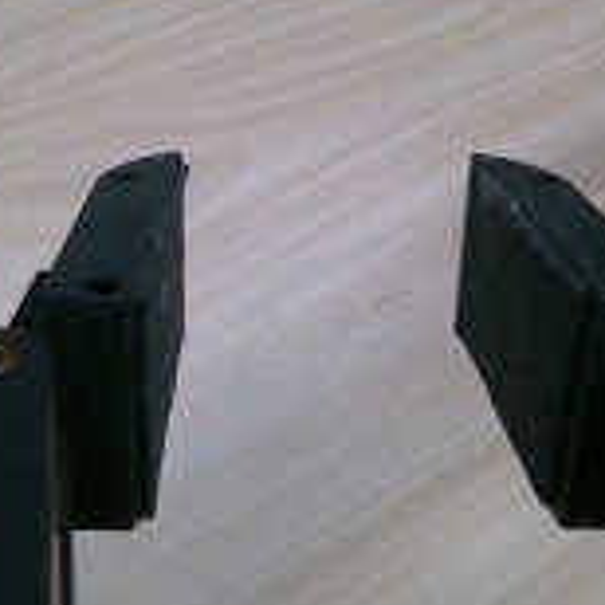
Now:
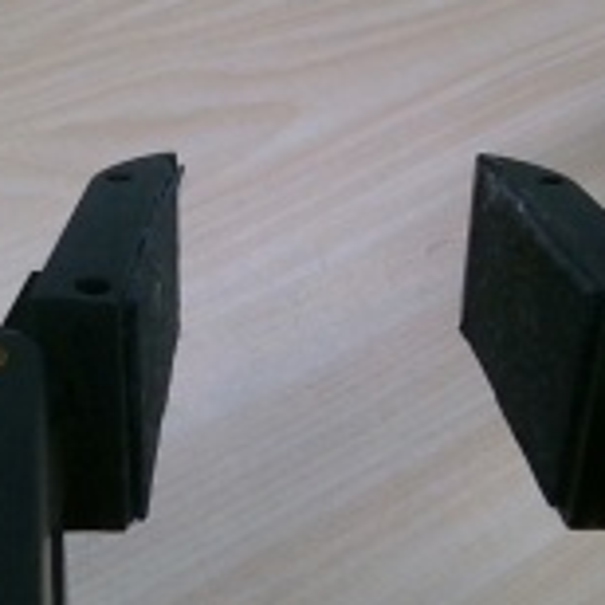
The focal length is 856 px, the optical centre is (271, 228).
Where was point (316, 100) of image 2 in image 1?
[263, 151]
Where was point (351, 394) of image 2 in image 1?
[297, 456]
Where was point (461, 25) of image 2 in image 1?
[409, 67]
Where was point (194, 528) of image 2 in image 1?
[139, 602]
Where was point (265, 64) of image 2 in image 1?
[212, 116]
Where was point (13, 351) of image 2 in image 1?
on the gripper
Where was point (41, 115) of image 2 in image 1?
out of view
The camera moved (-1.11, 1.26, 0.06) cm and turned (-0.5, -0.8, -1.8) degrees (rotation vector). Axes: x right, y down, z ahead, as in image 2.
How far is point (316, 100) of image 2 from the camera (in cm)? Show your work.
Match in image 1: (263, 151)
Lens distortion: small
Corrected for the turn = (263, 151) rotated by (0.5, 0.8, 1.8) degrees = (277, 143)
Parallax in y = 143 - 100 = 43 px
Pixels from centre = 143 - 228 = -85 px
Depth = (focal length * move down - pixels from centre * move ahead) / parallax = (856 * 1.26 - (-85) * 0.06) / 43 = (1078.56 - (-5.1)) / 43 = 1083.66 / 43 = 25.2 cm
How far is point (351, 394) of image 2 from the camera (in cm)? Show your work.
Match in image 1: (297, 456)
Lens distortion: small
Corrected for the turn = (297, 456) rotated by (0.5, 0.8, 1.8) degrees = (302, 449)
Parallax in y = 449 - 394 = 55 px
Pixels from centre = 449 - 228 = 221 px
Depth = (focal length * move down - pixels from centre * move ahead) / parallax = (856 * 1.26 - 221 * 0.06) / 55 = (1078.56 - 13.26) / 55 = 1065.3 / 55 = 19.4 cm
